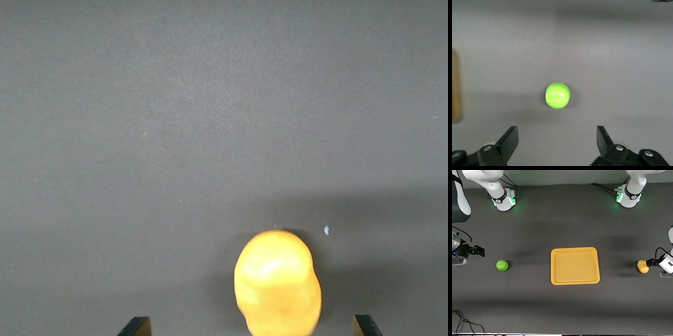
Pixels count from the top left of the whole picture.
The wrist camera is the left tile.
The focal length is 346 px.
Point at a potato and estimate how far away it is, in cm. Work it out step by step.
Location: (276, 286)
Edges: (235, 299), (316, 276)
Apparent size = sqrt((316 - 235)**2 + (299 - 276)**2) = 84 px
Real size ~ 5.7 cm
Depth = focal length * real size / apparent size = 346 * 5.7 / 84 = 23.5 cm
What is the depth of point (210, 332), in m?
0.289
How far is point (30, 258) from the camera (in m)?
0.284
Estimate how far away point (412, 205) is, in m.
0.271
